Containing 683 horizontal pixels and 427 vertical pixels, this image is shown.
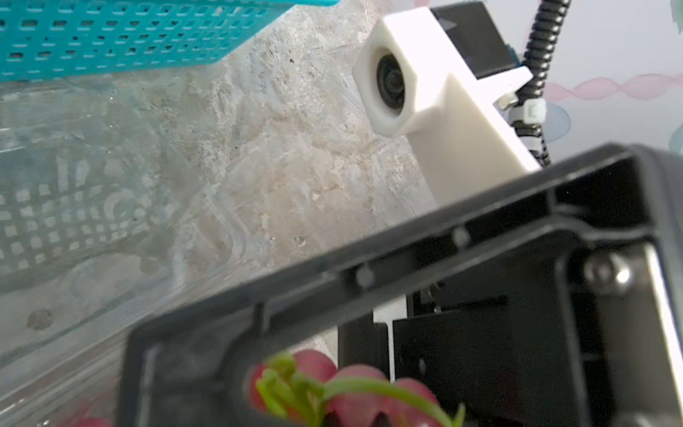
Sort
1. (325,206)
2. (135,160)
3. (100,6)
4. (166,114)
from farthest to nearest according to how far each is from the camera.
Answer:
(325,206) > (166,114) > (135,160) > (100,6)

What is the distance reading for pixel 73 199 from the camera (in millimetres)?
204

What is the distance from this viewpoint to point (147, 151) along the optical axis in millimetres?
238

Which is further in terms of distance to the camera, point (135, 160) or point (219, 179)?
point (219, 179)

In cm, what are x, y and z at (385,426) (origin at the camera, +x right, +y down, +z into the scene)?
(1.0, 4.5, 9.1)

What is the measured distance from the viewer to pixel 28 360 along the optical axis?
6.73 inches

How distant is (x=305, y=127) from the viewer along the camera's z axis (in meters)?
0.33

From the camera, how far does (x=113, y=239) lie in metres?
0.21

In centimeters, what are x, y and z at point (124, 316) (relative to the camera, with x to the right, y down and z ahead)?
(-10.5, 4.7, 19.9)

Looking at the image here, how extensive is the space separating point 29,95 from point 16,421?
14.4 centimetres

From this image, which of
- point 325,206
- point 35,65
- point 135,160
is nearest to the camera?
point 35,65

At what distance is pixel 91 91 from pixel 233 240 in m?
0.11

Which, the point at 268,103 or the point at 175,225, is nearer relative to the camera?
the point at 175,225

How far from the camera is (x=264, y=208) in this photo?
0.28 metres

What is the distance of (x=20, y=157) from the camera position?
0.20m

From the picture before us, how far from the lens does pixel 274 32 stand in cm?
35.5

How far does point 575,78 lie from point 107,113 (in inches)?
21.32

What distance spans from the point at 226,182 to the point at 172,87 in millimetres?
70

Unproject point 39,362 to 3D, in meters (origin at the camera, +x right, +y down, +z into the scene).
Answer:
(-0.126, 0.058, 0.173)

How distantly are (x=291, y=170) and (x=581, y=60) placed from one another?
17.06 inches

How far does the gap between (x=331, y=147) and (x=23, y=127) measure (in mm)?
205

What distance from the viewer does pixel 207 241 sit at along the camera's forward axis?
0.24m

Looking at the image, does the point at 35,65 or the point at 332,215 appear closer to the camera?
the point at 35,65
